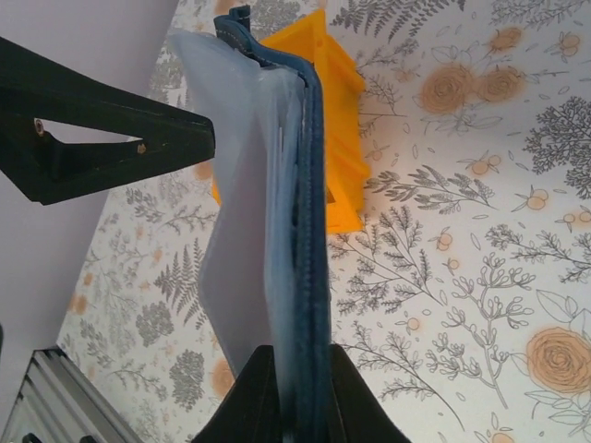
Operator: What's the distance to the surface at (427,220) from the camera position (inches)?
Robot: around 12.5 inches
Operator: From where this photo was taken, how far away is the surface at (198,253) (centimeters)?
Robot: around 46.5 centimeters
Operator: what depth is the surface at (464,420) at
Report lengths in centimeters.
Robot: around 27.0 centimeters
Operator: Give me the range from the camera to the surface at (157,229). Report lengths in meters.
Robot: around 0.521 meters
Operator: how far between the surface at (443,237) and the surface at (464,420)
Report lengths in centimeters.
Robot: around 13.0 centimeters
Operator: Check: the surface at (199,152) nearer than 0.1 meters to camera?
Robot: no
